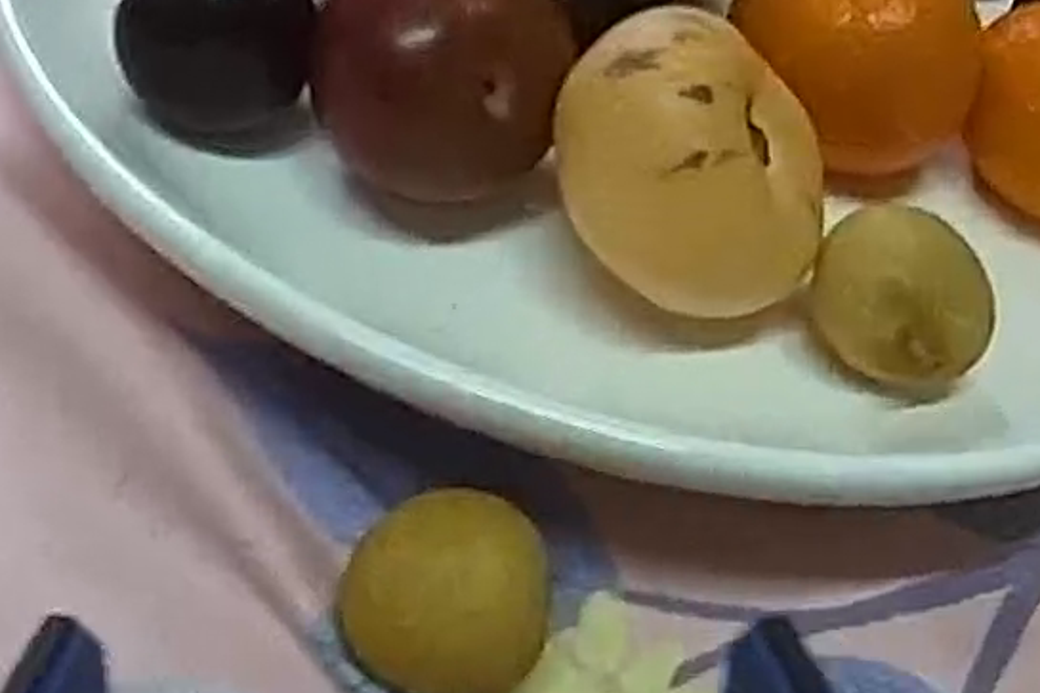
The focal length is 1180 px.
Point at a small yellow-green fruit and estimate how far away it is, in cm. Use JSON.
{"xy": [443, 594], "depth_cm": 13.0}
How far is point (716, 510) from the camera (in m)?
0.163
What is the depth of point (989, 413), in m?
0.164
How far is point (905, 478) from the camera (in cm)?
12.8
